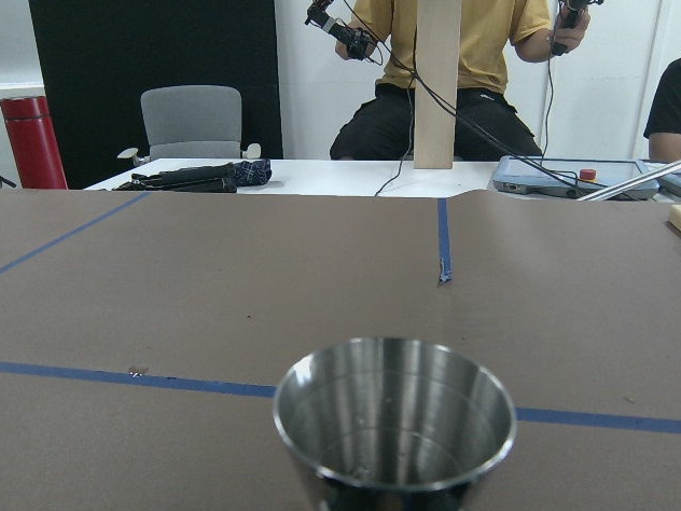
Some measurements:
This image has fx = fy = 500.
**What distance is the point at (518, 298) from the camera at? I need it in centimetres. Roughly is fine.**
Approximately 39cm.

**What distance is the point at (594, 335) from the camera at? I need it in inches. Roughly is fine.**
Approximately 13in.

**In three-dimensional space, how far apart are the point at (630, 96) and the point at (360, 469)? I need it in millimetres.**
Approximately 2569mm.

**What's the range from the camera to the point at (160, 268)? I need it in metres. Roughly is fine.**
Approximately 0.46m.

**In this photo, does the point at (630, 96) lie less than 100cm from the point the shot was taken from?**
No.

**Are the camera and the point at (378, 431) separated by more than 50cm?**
No.

